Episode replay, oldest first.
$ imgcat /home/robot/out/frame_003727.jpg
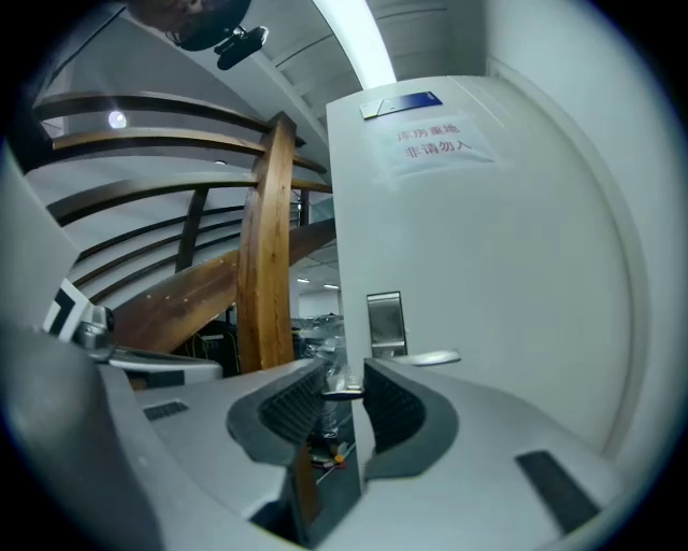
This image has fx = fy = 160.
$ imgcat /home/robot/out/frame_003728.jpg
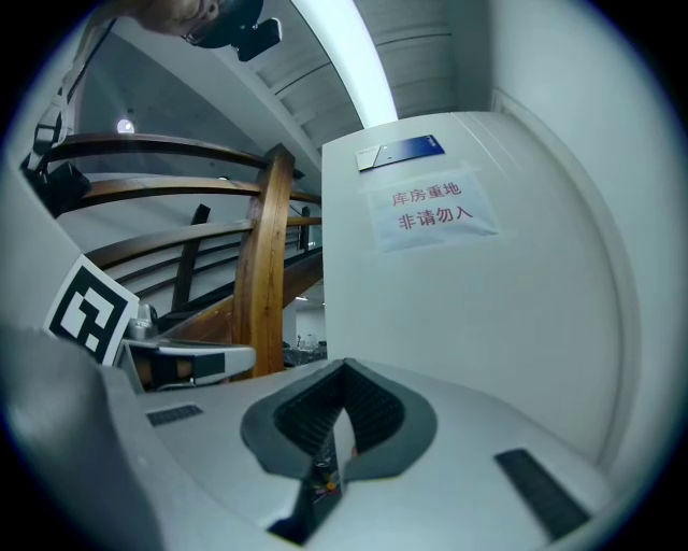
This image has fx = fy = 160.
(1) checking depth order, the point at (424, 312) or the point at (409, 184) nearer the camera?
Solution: point at (424, 312)
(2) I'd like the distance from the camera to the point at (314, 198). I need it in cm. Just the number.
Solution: 119.8
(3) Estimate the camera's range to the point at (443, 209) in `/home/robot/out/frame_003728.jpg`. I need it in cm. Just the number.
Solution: 34.6
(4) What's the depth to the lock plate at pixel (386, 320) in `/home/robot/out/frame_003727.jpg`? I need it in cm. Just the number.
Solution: 30.8
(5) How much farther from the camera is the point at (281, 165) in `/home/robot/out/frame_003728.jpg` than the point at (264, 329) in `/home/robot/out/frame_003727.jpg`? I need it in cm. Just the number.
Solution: 29.3
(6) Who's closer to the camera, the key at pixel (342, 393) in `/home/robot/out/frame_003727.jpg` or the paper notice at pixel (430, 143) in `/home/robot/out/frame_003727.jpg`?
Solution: key
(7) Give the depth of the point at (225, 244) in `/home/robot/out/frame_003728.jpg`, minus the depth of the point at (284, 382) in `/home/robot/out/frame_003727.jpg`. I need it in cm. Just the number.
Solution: 164.1
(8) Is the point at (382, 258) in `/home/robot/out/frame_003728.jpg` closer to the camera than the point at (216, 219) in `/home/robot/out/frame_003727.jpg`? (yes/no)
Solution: Yes.
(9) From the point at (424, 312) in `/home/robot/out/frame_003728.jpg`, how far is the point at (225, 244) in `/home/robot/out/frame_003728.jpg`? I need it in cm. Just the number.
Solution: 220.0
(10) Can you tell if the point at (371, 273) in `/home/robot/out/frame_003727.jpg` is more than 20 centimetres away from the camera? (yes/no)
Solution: Yes.
